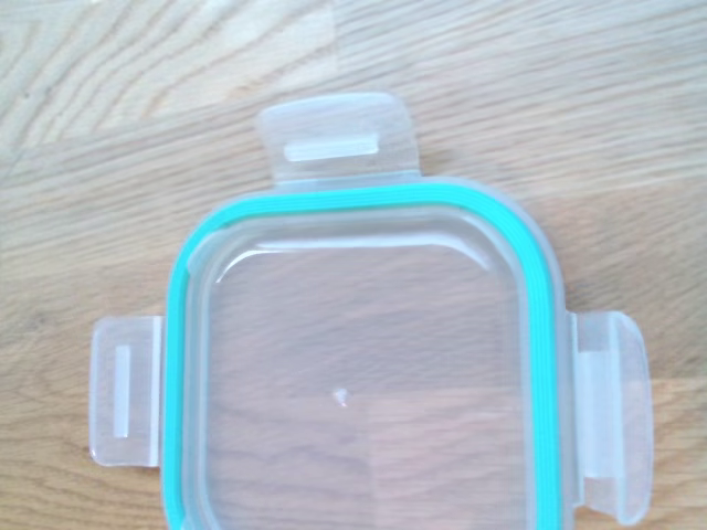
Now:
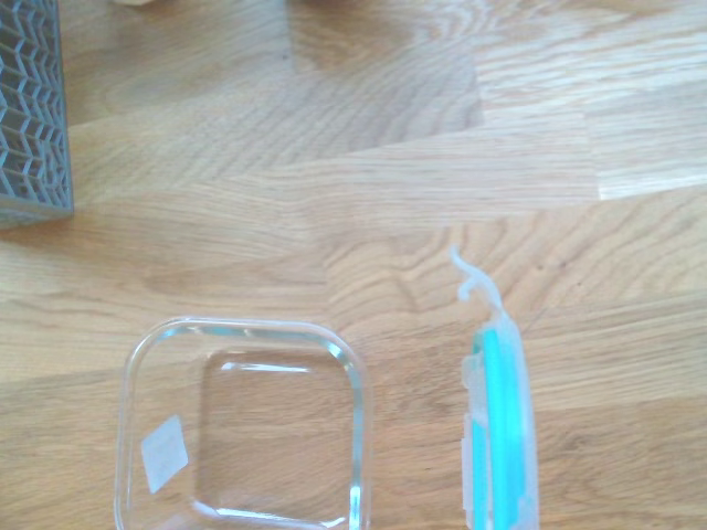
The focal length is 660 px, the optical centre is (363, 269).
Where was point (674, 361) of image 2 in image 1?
[143, 212]
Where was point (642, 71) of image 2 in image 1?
out of view
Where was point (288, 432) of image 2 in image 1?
out of view
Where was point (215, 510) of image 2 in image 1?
out of view
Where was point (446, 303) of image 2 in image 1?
out of view
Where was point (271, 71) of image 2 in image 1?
out of view
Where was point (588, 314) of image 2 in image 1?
[65, 152]
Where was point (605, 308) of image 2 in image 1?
[82, 144]
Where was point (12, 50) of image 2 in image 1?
out of view
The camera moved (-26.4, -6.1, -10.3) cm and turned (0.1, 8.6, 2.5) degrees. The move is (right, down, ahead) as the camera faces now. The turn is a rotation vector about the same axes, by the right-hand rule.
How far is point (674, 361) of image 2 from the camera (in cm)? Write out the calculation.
In image 1: (143, 212)
Lens distortion: small
With the camera's turn undone = (143, 212) rotated by (-0.1, -8.6, -2.5) degrees = (24, 222)
Shift in x = 24 - 674 = -650 px
Pixels from centre = 24 - 363 = -339 px
Depth = (focal length × move right - pixels from centre × move ahead) / shift = (660 × (-26.4) - (-339) × (-10.3)) / (-650) = (-17424 - 3491.7) / (-650) = -20915.7 / (-650) = 32.2 cm
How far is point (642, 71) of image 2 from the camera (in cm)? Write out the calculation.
In image 1: out of view, so can't triangulate
Depth by eye ≈ 33.8 cm
